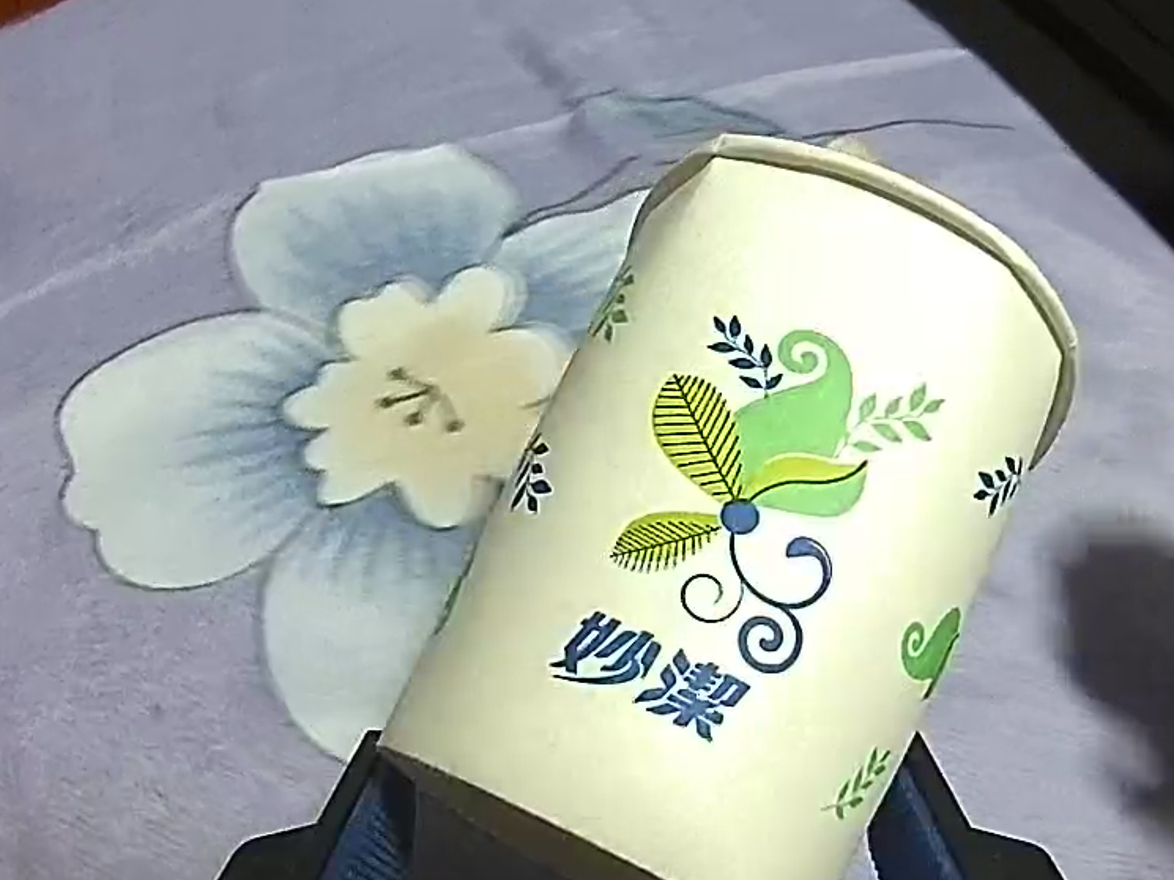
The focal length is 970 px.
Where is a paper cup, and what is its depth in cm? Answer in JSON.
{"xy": [676, 675], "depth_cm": 8.8}
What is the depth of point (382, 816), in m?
0.102
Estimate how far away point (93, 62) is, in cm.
26.6
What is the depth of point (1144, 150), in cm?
65.0
